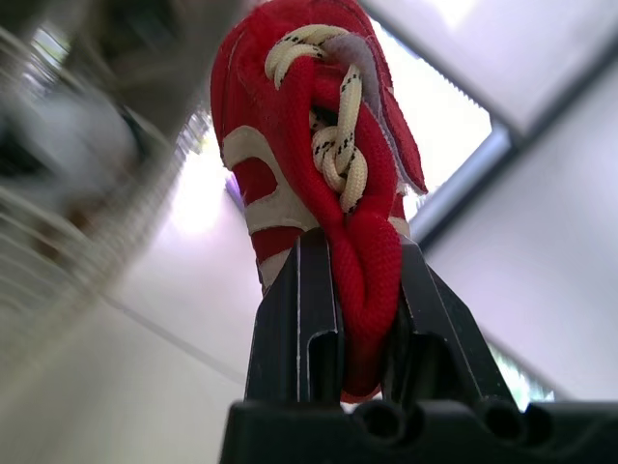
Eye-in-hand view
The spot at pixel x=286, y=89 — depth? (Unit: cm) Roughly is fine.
8 cm.
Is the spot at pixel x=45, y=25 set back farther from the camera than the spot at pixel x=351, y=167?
Yes.
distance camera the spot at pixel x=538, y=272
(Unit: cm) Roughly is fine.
84 cm.
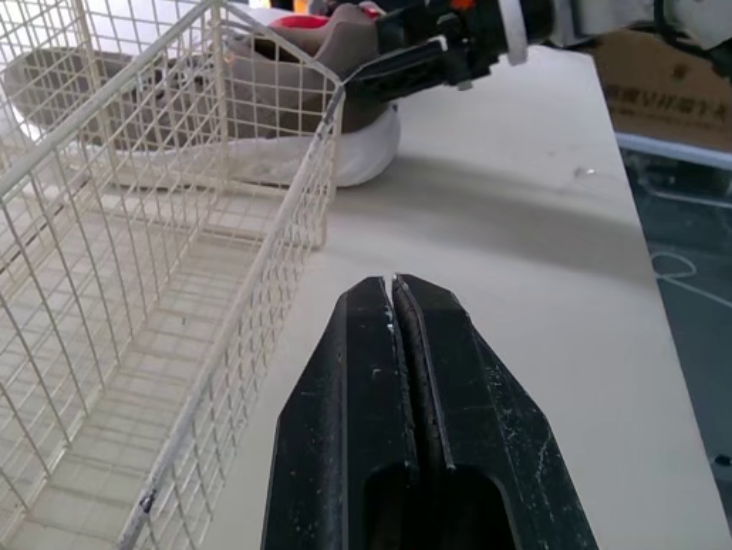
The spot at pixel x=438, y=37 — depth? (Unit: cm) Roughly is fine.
32 cm.
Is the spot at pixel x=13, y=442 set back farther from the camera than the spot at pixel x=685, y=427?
No.
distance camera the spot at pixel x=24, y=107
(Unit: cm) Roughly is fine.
32 cm.
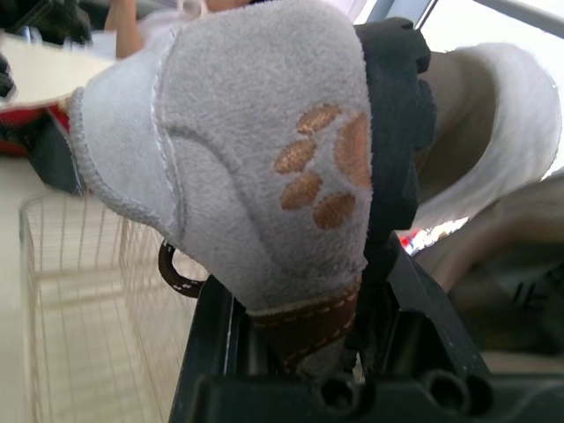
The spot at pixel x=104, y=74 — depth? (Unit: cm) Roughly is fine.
6 cm.
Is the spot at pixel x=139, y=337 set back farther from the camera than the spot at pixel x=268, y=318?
Yes.
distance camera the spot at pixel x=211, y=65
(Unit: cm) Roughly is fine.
5 cm.
